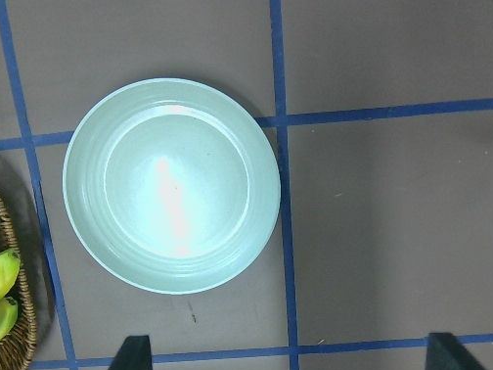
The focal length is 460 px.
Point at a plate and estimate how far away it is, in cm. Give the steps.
Location: (172, 176)
Opposite edges: (63, 185), (279, 185)
Apparent size = 279 - 63 = 216 px
Actual size: about 19.3 cm
Depth = focal length * actual size / apparent size = 460 * 19.3 / 216 = 41.1 cm
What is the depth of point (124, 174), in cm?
42.4
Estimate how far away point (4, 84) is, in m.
0.41
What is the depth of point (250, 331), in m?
0.48
